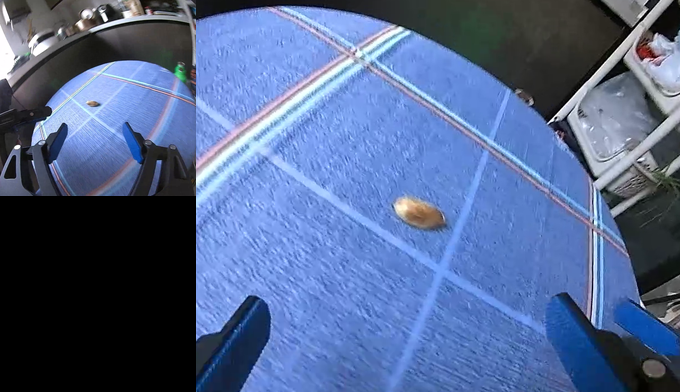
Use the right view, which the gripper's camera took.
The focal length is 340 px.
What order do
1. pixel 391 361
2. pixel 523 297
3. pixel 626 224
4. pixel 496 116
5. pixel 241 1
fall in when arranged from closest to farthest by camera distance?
pixel 391 361
pixel 523 297
pixel 496 116
pixel 241 1
pixel 626 224

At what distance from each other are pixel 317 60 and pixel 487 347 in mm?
279

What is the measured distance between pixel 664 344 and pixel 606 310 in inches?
4.51

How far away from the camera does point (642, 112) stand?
89.2cm

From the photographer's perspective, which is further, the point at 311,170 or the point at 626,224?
the point at 626,224

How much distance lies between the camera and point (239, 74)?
229mm

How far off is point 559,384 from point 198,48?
15.75 inches

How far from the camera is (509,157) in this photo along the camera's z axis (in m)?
0.352

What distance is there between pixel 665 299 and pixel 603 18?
1.306m

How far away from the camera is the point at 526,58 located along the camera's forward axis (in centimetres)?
113.8

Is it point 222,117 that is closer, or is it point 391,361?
point 391,361

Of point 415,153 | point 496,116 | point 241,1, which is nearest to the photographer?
point 415,153

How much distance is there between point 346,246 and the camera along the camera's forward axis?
20.0cm

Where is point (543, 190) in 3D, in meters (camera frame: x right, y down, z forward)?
(0.110, -0.005, 0.349)

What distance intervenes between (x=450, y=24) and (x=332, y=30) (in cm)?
80.7

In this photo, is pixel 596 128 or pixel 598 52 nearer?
pixel 596 128

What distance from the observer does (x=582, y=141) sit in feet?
3.280

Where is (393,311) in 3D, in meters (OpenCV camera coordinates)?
(-0.025, 0.068, 0.193)

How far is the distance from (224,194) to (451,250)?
0.516 ft

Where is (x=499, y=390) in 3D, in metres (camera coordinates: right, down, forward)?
(0.043, 0.126, 0.196)

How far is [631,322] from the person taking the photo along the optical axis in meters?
0.206

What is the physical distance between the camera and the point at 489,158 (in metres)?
0.331

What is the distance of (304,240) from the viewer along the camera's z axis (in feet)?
0.618
